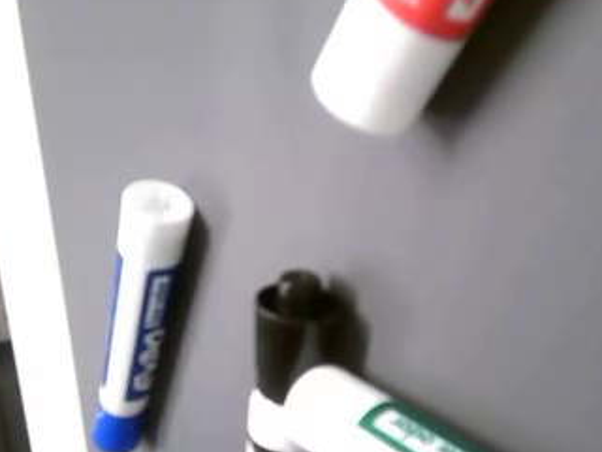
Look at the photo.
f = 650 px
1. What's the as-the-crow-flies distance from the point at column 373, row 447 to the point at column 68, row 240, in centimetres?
~18.1 centimeters
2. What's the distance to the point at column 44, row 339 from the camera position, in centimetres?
~31.2 centimeters
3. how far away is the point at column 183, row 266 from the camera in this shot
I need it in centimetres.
~18.0 centimeters
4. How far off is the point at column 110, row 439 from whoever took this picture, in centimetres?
~22.0 centimeters
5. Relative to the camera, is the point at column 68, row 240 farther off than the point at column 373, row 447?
yes
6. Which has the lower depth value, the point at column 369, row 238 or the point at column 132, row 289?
the point at column 369, row 238
